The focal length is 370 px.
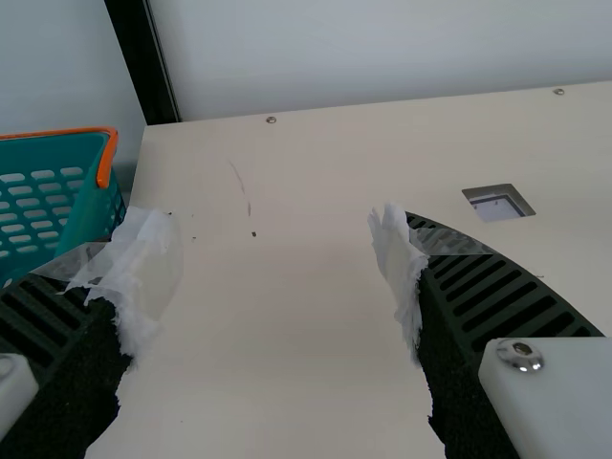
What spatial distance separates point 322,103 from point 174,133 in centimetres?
21.9

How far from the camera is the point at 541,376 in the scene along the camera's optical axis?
2.49 inches

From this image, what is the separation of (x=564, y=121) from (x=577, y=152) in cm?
6.7

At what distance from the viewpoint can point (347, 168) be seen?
1.433 feet

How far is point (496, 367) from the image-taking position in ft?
0.216

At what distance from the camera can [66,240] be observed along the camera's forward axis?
279mm

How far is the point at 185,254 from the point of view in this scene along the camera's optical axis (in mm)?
354

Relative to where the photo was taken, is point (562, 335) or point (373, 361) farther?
point (373, 361)

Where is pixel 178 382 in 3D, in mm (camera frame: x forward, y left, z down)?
(277, 95, 119)

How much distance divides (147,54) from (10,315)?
1.441 feet

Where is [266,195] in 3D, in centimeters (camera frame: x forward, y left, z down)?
(40.6, 4.3, -3.0)

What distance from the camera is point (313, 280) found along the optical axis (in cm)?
33.7

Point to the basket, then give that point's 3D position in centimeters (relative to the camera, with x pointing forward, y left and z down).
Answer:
[91,197], at (31.7, 18.4, -2.2)

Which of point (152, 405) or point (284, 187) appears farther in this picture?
point (284, 187)

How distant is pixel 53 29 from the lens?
43.9 cm

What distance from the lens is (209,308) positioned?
31.7cm

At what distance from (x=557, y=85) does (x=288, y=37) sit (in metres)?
0.443

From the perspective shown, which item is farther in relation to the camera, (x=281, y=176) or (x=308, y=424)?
(x=281, y=176)
